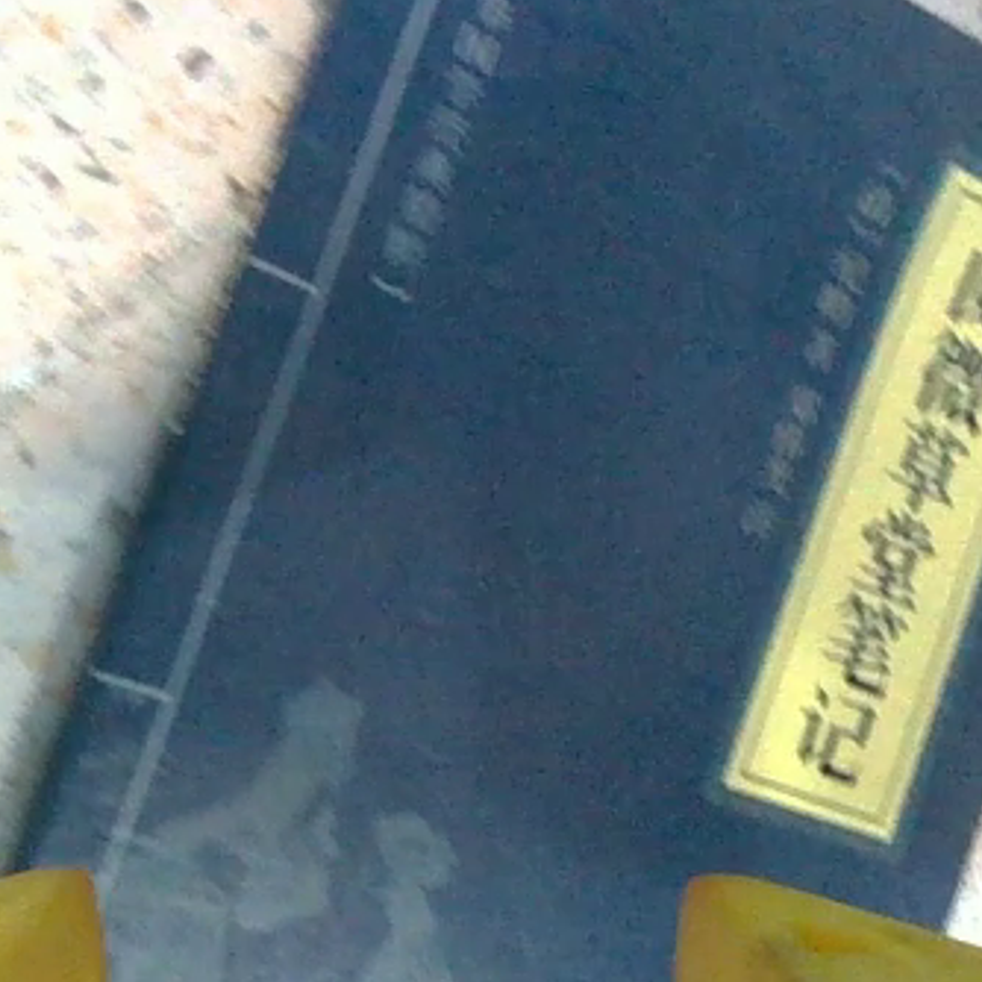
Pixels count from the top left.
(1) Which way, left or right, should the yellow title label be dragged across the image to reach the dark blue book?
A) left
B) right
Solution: A
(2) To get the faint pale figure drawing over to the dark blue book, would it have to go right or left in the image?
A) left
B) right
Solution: B
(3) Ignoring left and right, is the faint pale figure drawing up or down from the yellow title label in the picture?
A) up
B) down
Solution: B
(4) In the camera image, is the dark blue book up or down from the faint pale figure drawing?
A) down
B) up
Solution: B
